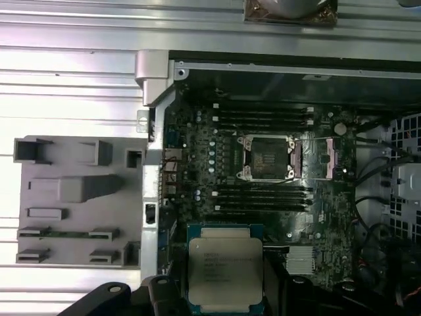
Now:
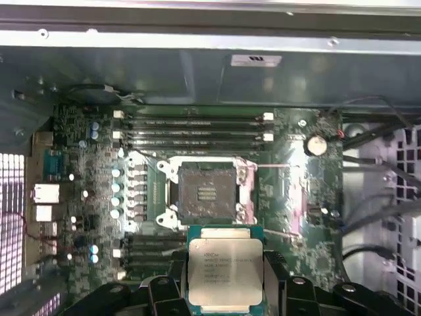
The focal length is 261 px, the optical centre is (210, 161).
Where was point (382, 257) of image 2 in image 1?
[380, 203]
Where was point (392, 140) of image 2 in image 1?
[389, 127]
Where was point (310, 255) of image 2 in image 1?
[335, 200]
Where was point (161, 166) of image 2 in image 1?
[240, 140]
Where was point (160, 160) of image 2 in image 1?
[239, 136]
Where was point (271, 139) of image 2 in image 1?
[312, 123]
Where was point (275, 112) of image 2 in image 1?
[314, 107]
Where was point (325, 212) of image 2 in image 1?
[345, 171]
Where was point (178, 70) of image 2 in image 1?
[271, 80]
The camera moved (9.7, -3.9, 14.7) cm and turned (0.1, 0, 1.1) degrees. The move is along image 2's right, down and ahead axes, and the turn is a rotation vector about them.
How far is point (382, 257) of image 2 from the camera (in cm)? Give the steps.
In image 1: (380, 203)
Lens distortion: small
Without the rotation = (380, 203) rotated by (-0.1, 0, -1.1) degrees = (381, 200)
Parallax in y = 200 - 257 = -57 px
Pixels from centre = 200 - 161 = 39 px
Depth = (focal length × move down - pixels from centre × move ahead) / parallax = (261 × (-3.9) - 39 × 14.7) / (-57) = (-1017.9 - 573.3) / (-57) = -1591.2 / (-57) = 27.9 cm
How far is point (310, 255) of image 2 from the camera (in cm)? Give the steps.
In image 1: (335, 200)
Lens distortion: small
Without the rotation = (335, 200) rotated by (-0.1, 0, -1.1) degrees = (336, 198)
Parallax in y = 198 - 255 = -57 px
Pixels from centre = 198 - 161 = 37 px
Depth = (focal length × move down - pixels from centre × move ahead) / parallax = (261 × (-3.9) - 37 × 14.7) / (-57) = (-1017.9 - 543.9) / (-57) = -1561.8 / (-57) = 27.4 cm
